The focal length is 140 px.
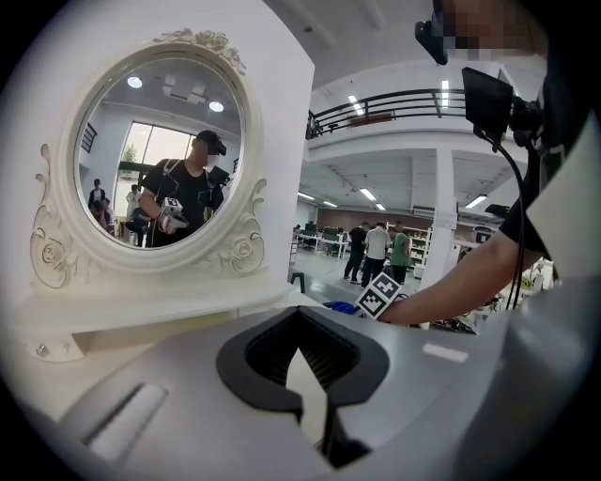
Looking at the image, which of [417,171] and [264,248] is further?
[417,171]

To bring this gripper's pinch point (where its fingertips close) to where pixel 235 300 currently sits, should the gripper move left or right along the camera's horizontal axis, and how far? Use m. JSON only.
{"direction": "left", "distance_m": 0.156}

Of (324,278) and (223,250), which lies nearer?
(223,250)

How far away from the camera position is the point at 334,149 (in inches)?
94.05

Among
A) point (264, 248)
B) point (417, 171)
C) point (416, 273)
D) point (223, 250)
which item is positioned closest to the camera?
point (223, 250)

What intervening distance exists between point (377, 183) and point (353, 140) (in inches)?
78.98

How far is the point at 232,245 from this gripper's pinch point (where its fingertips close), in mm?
342

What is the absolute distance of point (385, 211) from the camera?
5.10 metres

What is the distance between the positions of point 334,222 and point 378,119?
3.67 metres

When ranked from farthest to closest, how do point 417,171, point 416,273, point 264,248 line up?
1. point 416,273
2. point 417,171
3. point 264,248

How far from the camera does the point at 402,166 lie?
2389mm

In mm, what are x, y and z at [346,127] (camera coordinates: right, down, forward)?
(1005, -2250, 2374)

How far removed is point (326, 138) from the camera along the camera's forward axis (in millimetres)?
2416

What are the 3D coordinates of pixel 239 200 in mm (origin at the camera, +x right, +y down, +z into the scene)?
(-159, -105, 378)

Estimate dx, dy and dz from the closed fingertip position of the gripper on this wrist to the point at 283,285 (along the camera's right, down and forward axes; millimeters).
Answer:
(-51, 97, 325)

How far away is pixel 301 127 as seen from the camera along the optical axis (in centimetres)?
55.9

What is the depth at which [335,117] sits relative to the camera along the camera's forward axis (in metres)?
2.54

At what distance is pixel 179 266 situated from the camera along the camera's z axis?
28.4 cm

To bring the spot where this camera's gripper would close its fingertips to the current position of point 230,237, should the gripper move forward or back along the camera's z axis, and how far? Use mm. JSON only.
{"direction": "forward", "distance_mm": 272}

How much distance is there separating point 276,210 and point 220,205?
0.21 metres

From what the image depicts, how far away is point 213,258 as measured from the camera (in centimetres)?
35.7

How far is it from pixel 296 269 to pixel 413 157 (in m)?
3.52

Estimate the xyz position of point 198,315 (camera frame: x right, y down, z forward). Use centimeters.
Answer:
(-20.0, 15.8, 23.5)

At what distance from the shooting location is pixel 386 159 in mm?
2314

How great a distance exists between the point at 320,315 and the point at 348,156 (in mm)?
2868

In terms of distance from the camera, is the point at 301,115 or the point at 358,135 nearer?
the point at 301,115

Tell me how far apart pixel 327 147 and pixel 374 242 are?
2.13m
